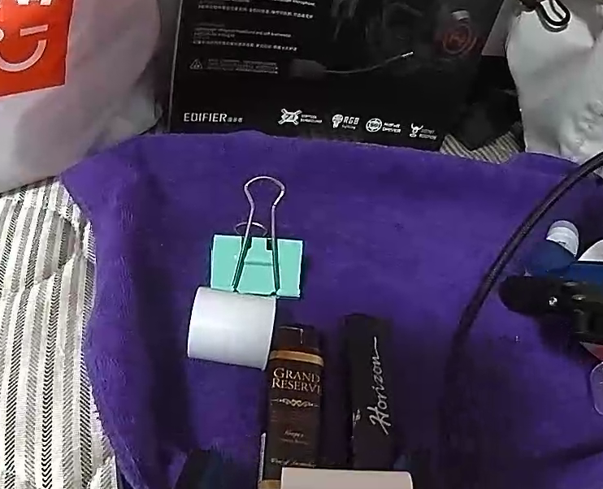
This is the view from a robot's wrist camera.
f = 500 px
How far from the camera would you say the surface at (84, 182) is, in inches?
about 9.1 inches
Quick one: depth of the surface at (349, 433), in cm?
about 17.7 centimetres
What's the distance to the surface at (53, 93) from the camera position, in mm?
about 212 millimetres
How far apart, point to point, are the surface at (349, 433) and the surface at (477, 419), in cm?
about 6.5 centimetres
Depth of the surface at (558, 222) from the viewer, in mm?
about 308 millimetres
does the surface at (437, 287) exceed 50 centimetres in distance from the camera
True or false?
false
